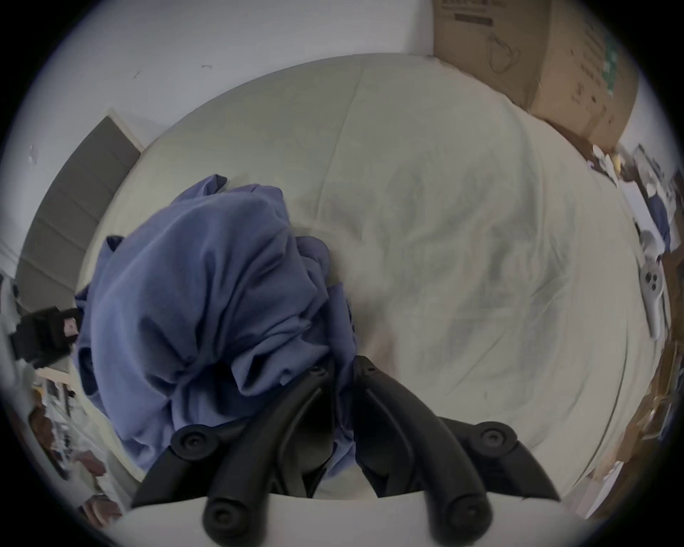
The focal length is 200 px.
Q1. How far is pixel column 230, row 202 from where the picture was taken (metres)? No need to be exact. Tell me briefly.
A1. Depth: 0.08 m.

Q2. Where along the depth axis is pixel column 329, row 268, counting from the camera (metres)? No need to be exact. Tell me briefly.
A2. Estimated at 0.13 m.

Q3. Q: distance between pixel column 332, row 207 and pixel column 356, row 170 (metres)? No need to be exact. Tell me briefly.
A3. Approximately 0.05 m.

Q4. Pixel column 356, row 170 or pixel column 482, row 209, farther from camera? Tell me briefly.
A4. Pixel column 356, row 170 is the farther one.

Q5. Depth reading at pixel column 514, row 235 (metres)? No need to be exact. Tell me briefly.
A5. Approximately 0.12 m.

